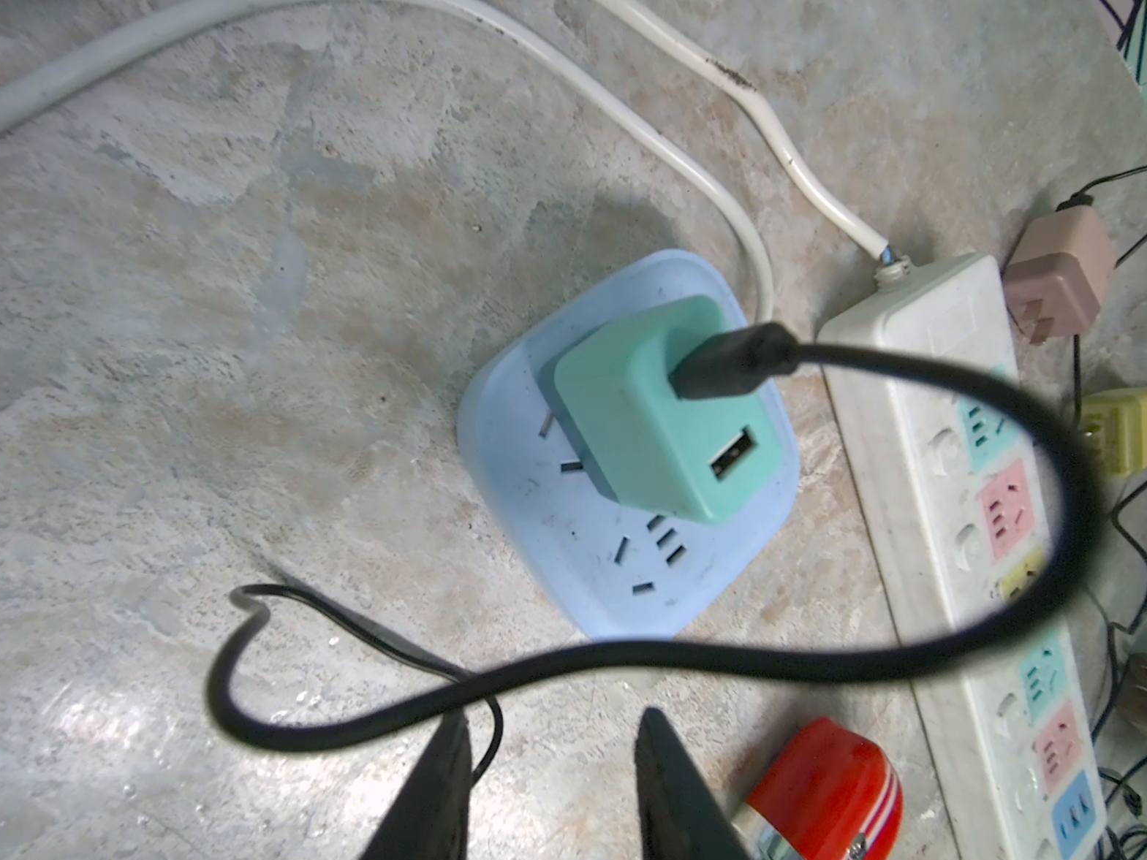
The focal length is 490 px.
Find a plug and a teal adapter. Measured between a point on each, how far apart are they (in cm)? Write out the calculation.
Plug: pixel (1056, 275), depth ≈ 23.4 cm
Teal adapter: pixel (686, 458), depth ≈ 9.4 cm
Difference across the image ≈ 22.9 cm
Depth difference = 23.4 − 9.4 = 14.0 cm
Total distance = √(difference across the image² + depth difference²) = √(22.9² + 14.0²) = 26.8 cm
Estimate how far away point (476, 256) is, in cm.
15.2
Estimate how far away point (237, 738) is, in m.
0.135
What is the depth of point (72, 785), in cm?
12.2
